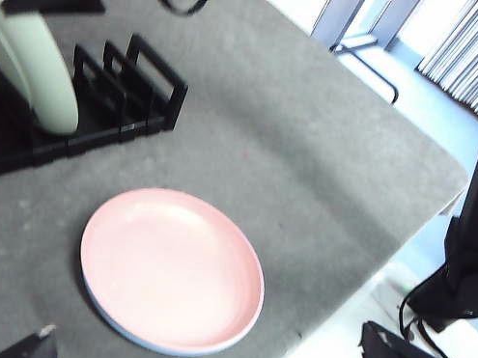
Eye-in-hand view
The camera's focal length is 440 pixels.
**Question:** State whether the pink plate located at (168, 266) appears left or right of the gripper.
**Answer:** Left

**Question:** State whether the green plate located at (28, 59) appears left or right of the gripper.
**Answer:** Left

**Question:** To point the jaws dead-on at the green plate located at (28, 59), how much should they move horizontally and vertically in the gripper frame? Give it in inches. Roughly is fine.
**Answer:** 6 in to the left and 3 in up

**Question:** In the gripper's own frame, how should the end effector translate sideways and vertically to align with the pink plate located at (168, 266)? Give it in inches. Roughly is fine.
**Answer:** 2 in to the left and 5 in down

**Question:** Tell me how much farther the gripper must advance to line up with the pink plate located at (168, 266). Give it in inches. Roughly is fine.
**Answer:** 13 in

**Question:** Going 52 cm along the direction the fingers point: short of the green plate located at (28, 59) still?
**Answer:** No

